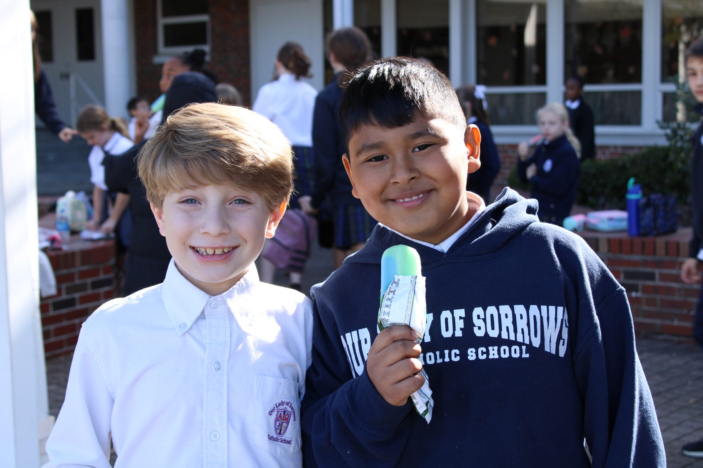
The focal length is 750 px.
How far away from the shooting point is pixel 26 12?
121 inches

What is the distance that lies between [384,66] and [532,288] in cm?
72

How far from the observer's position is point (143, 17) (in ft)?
51.4

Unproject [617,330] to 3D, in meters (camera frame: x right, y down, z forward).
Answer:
(0.66, 0.24, 1.84)

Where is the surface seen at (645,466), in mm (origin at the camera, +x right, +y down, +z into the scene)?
(702, 555, 1777)

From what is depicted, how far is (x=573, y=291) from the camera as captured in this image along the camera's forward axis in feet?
6.07

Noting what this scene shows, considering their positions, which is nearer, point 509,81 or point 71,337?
point 71,337

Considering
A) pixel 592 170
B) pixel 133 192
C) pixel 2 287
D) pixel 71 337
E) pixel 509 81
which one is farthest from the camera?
pixel 509 81

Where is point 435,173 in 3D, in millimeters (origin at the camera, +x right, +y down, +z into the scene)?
(212, -154, 1886)

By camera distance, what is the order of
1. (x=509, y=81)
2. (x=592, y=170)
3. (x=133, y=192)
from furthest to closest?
(x=509, y=81), (x=592, y=170), (x=133, y=192)

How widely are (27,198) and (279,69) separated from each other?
4.37 metres

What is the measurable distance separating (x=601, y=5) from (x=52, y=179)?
10.1 metres

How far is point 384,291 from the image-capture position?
1684 millimetres

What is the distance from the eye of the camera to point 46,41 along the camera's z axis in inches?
688

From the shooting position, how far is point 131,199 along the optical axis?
15.0 feet

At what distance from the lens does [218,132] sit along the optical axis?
6.49 feet

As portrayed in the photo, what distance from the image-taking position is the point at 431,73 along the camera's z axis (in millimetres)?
2055

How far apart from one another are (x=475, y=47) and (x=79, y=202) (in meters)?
8.70

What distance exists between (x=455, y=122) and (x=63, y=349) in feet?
16.1

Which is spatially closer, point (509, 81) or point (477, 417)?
point (477, 417)

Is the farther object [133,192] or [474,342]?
[133,192]

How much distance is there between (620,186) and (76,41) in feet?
41.9

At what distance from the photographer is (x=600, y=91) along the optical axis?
41.7 ft
